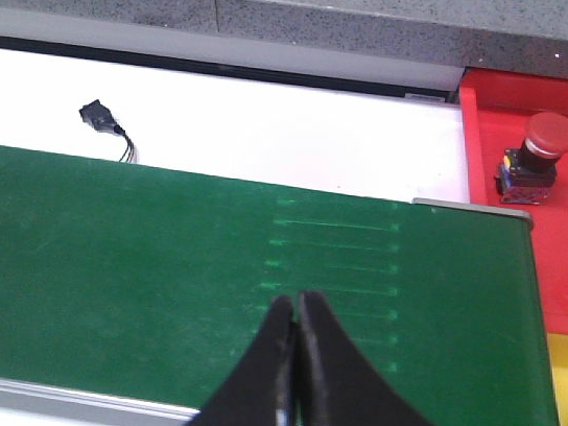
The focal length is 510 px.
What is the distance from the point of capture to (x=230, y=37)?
1.488 feet

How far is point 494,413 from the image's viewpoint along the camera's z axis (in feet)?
0.849

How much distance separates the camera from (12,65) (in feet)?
1.648

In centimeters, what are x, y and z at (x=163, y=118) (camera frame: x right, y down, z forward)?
(-10.9, -8.6, 46.6)

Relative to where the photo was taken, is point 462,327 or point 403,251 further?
point 403,251

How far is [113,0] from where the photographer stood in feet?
1.458

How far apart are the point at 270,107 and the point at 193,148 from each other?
0.281ft

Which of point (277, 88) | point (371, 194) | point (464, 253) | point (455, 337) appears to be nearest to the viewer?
point (455, 337)

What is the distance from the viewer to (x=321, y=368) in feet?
0.271

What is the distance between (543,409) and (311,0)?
334 millimetres

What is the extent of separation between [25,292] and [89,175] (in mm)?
84

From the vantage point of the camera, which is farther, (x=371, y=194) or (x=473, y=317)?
(x=371, y=194)

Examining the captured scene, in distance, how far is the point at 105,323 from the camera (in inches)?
11.28

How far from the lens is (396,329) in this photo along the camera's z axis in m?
0.283

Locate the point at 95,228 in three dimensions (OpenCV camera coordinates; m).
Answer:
(-0.115, 0.009, 0.319)

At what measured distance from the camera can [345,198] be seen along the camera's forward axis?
0.331 meters

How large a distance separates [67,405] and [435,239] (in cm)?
22.8

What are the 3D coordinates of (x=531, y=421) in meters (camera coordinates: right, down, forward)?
(0.123, 0.103, 0.257)

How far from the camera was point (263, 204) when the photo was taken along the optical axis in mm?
329

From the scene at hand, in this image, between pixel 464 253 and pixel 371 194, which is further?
pixel 371 194

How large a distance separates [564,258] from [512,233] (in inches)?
3.79

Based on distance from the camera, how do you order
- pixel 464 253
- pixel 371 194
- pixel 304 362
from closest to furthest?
pixel 304 362 → pixel 464 253 → pixel 371 194

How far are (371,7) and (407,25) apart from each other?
1.31 inches
